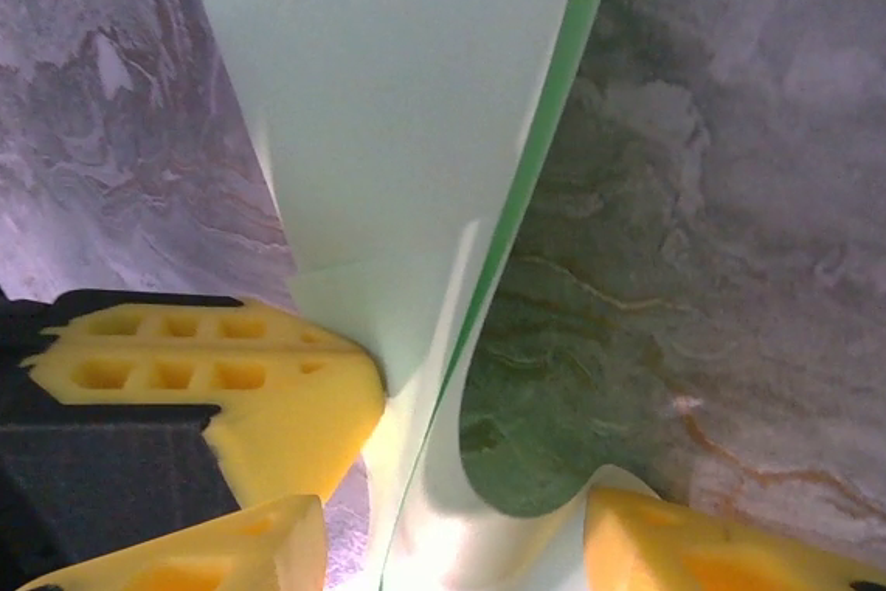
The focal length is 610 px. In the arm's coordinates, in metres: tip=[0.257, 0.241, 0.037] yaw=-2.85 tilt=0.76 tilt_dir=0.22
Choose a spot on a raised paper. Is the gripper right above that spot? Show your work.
Raised paper: at (401, 151)
Where the gripper would land: (541, 452)
Offset right in the image ≈ -0.029 m
Offset up in the image ≈ 0.050 m
Image right, in the arm's axes = (cos(yaw), sin(yaw)) = (cos(-2.85), sin(-2.85)) = (-0.958, -0.287)
Image up, in the arm's axes = (-sin(yaw), cos(yaw)) = (0.287, -0.958)
Move = offset right × image right + offset up × image up = -0.029 × (-0.958, -0.287) + 0.050 × (0.287, -0.958) = (0.042, -0.040) m
Goal = tip + move = (0.257, 0.241) + (0.042, -0.040) = (0.299, 0.201) m
Length of the move = √(0.042² + (-0.040)²) = 0.058 m
Lined up (within 0.02 m)? 0.058 ≥ 0.02, so no
